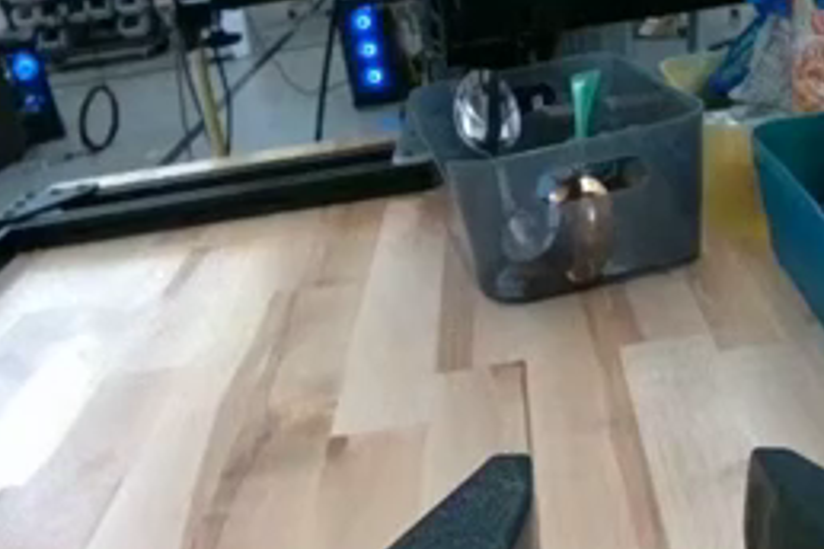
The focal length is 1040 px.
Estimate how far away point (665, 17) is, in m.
1.18
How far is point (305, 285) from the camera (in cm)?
61.2
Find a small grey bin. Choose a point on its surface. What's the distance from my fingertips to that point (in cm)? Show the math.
Where the fingertips would meet: pixel (641, 495), depth ≈ 11.0 cm
Small grey bin: pixel (541, 256), depth ≈ 53.6 cm
Ahead = object depth - fingertip depth = 53.6 - 11.0 = 42.6 cm
Right of the fingertips ≈ -1.2 cm
Down from the fingertips ≈ -4.9 cm
Distance = √(ahead² + right² + down²) = √(42.6² + (-1.2)² + (-4.9)²) = 42.9 cm
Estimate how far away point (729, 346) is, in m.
0.47
